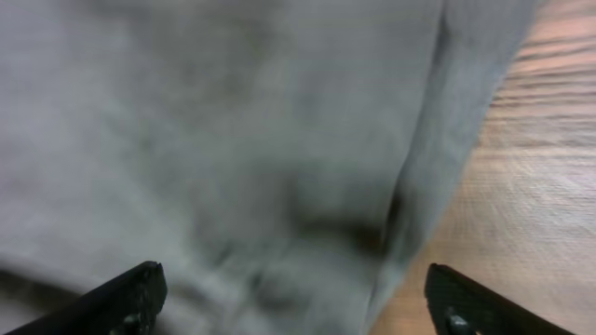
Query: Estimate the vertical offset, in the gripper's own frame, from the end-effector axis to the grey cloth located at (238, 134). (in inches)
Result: 1.7 inches up
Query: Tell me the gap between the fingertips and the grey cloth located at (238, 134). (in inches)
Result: 1.9 inches
